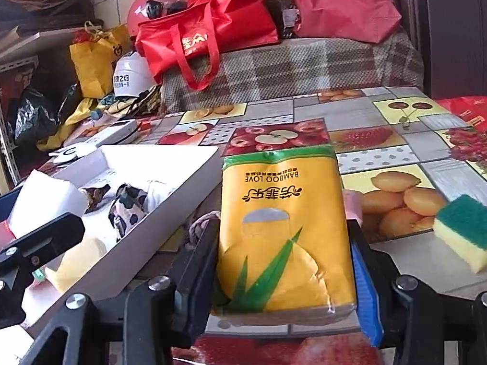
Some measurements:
Were the wrist camera rolled upside down about its lens axis, would the yellow sponge show up to the right or left of the yellow tissue pack? Format: JSON

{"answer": "left"}

If this photo were flipped vertically, which side of the yellow sponge would the yellow tissue pack appear on, left or right? Format: JSON

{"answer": "left"}

Moving straight at a fixed speed, which of the yellow tissue pack or the yellow sponge would take the camera fewer seconds to touch? Format: JSON

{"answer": "the yellow tissue pack"}

Imagine walking toward the camera from a point far beyond both objects along its line of sight. Which would you reach second, the yellow sponge or the yellow tissue pack? Format: JSON

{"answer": "the yellow tissue pack"}

